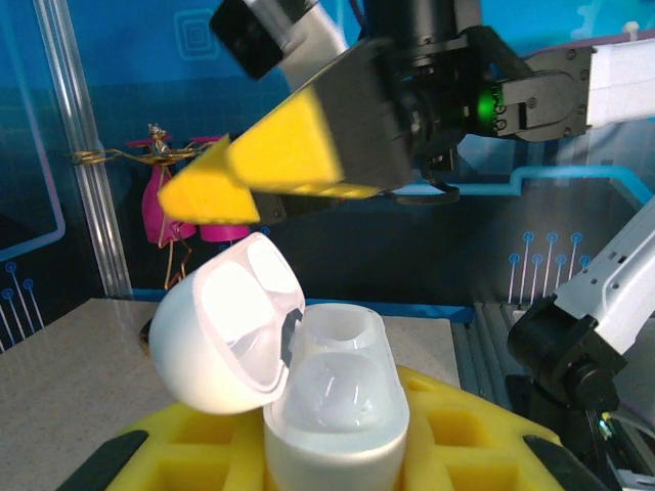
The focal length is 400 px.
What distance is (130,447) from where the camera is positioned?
0.066 metres

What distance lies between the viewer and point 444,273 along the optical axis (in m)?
0.708

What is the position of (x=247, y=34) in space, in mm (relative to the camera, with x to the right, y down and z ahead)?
(-44, -115, 216)

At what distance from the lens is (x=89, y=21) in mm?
701

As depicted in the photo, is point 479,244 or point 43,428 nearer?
point 43,428

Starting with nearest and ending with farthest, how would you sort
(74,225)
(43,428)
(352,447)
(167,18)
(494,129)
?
1. (352,447)
2. (494,129)
3. (43,428)
4. (167,18)
5. (74,225)

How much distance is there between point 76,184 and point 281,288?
2.746 ft

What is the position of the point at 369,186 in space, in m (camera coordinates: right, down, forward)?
(0.016, -0.022, 0.150)

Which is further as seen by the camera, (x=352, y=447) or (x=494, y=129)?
(x=494, y=129)

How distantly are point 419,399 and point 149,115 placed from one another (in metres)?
0.787

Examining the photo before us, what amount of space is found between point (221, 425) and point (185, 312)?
0.027 metres

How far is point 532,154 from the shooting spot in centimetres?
61.7

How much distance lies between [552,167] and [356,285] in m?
0.381

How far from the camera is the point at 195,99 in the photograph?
704 mm

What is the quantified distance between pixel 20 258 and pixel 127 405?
0.358 m

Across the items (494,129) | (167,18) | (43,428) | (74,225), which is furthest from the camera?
(74,225)

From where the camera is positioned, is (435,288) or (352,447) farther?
(435,288)

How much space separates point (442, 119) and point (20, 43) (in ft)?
2.465

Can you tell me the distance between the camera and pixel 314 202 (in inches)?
9.85

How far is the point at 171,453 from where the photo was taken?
65mm

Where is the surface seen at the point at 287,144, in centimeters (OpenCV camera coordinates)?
(-1.4, -3.5, 13.9)

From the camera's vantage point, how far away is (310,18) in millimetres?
206

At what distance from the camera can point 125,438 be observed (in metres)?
0.068
